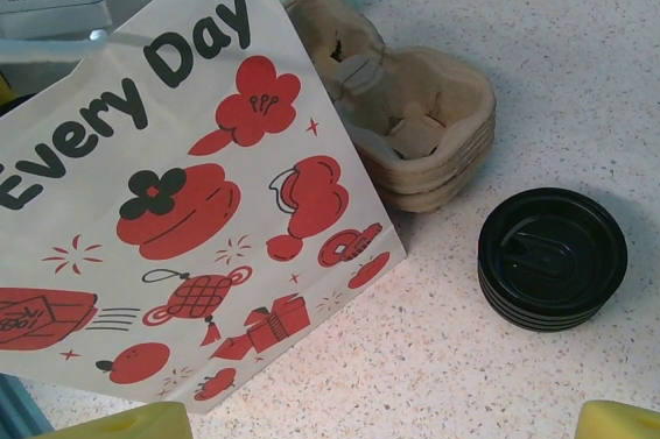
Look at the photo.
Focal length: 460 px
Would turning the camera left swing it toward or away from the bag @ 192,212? Toward
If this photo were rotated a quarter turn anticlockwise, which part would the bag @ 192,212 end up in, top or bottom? Bottom
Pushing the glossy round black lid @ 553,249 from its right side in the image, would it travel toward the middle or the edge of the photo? The middle
